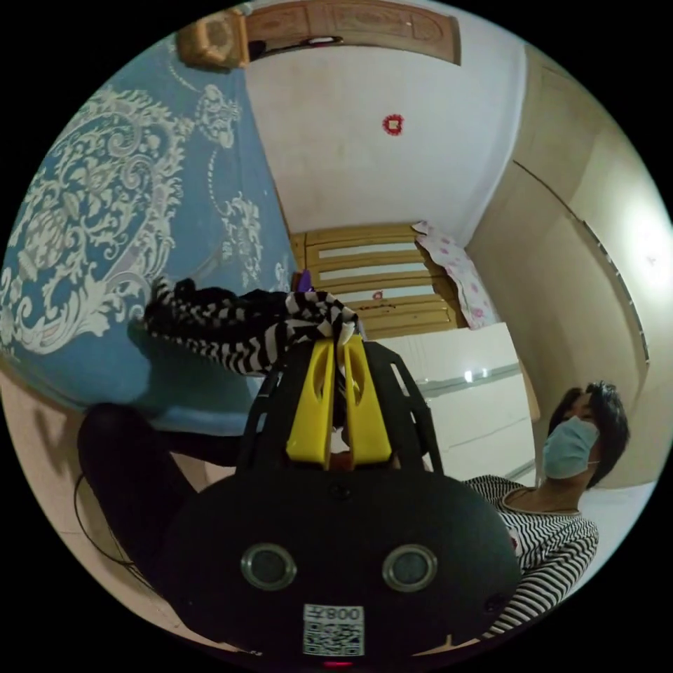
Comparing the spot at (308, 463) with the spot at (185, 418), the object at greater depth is the spot at (185, 418).
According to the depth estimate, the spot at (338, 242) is 2.6 m from the camera.
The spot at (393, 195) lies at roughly 2.3 m from the camera.
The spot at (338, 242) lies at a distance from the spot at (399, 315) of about 1.4 m.
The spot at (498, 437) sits 1.5 m from the camera.
